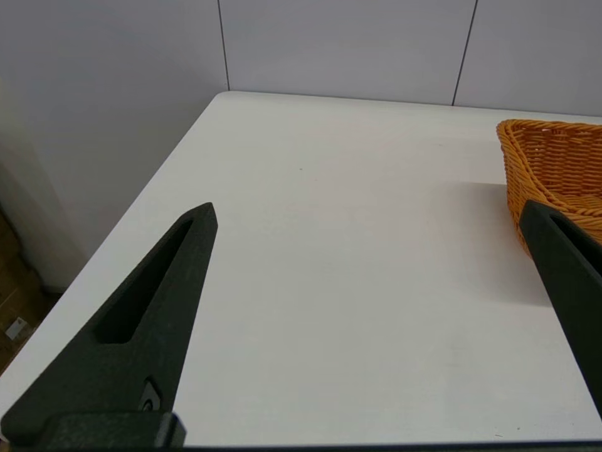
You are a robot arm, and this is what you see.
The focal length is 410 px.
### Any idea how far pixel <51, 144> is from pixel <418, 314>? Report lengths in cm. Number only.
82.8

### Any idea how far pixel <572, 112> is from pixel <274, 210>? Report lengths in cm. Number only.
58.7

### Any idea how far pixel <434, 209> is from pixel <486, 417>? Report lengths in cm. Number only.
24.4

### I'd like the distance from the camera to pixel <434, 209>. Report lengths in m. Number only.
0.457

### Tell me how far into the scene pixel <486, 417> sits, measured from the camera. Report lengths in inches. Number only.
10.6

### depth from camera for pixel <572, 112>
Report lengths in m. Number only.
0.672

